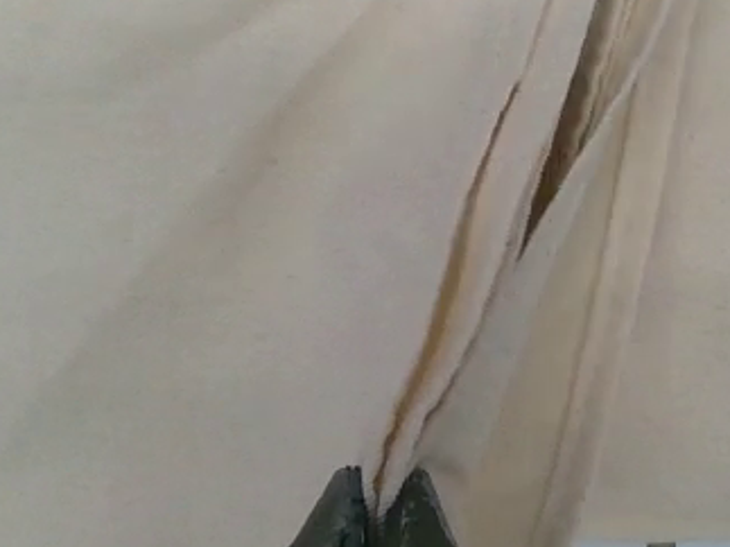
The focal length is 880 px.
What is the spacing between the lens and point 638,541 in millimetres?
193

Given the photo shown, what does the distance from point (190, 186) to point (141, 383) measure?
0.05 metres

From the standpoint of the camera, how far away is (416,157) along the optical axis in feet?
0.59

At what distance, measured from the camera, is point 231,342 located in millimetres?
197

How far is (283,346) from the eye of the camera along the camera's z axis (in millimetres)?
194

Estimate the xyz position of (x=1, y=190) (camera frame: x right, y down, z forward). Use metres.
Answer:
(-0.079, -0.018, 0.200)

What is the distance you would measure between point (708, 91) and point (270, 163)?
0.294 ft

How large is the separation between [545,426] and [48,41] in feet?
0.43

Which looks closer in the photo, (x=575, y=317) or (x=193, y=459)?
(x=575, y=317)

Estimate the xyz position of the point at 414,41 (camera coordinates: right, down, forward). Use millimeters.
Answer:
(10, -45, 177)

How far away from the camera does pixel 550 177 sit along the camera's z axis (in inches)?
6.83

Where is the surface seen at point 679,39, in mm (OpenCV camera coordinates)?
(61, -45, 168)

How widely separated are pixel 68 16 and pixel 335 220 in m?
0.07

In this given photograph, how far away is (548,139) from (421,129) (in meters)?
0.03

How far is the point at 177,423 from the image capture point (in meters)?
0.20

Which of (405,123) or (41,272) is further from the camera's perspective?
(41,272)

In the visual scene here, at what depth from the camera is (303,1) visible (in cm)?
18.0

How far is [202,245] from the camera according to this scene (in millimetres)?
194

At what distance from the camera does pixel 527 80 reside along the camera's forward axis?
0.17 metres

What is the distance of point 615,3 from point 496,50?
0.02m
